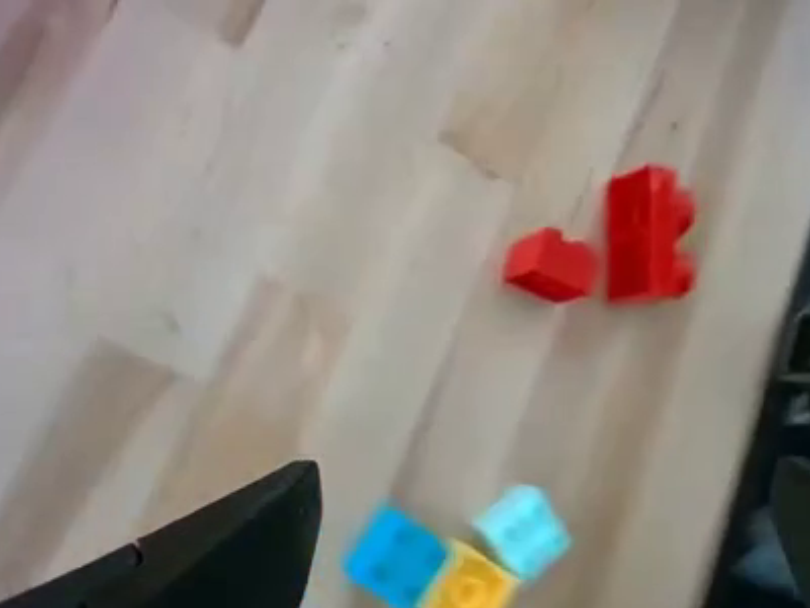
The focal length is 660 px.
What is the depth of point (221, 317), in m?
0.26
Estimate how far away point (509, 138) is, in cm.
31.7
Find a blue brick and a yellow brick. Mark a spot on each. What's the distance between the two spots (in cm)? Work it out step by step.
Blue brick: at (397, 554), depth ≈ 26.8 cm
Yellow brick: at (470, 594), depth ≈ 28.0 cm
Gap in the image plane ≈ 3.6 cm
Depth gap = 28.0 - 26.8 = 1.2 cm
Straight-line distance = √(gap in the image plane² + depth gap²) = √(3.6² + 1.2²) = 3.8 cm
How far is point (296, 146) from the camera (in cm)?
27.4
